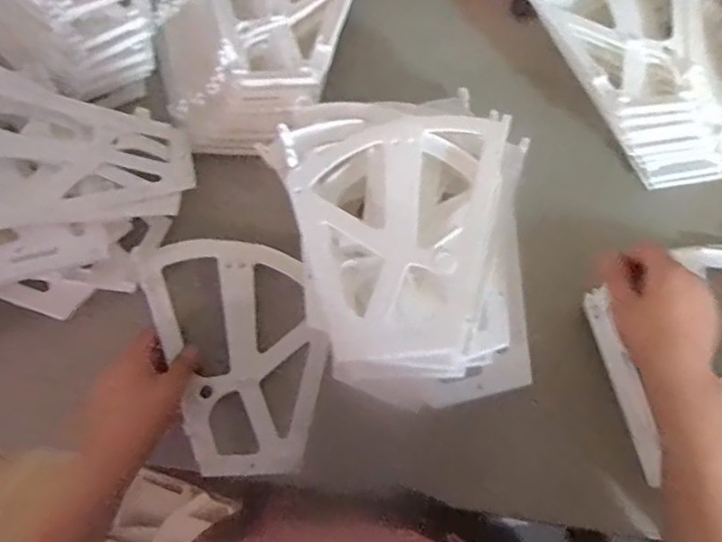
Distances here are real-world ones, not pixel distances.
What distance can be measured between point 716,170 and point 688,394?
0.376 meters

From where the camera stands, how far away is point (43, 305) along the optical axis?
2.003 feet

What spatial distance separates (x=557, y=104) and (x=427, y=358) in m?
0.451

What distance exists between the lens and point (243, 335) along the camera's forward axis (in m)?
0.602

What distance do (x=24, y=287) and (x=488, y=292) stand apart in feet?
1.583

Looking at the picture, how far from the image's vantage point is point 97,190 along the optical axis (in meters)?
0.624

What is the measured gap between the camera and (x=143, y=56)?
2.313ft

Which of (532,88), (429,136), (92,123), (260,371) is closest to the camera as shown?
(429,136)

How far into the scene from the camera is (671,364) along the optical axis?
398 millimetres

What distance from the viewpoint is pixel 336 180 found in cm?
54.8

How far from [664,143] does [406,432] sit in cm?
46.4

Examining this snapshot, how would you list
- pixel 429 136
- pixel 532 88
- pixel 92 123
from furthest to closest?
pixel 532 88, pixel 92 123, pixel 429 136

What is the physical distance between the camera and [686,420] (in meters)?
0.387

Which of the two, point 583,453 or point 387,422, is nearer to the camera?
point 583,453

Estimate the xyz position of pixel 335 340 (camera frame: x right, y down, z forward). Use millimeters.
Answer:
(-21, 57, 455)

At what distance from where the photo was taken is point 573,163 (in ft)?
2.309

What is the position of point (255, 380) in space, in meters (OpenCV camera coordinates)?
(-0.110, 0.116, 0.593)

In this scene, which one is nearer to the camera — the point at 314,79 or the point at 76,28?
the point at 314,79

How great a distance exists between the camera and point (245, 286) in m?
0.621

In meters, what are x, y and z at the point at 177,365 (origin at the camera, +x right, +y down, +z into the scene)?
(-0.181, 0.094, 0.561)

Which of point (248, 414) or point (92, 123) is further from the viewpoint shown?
point (92, 123)

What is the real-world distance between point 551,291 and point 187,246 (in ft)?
1.457

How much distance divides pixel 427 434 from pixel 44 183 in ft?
1.711
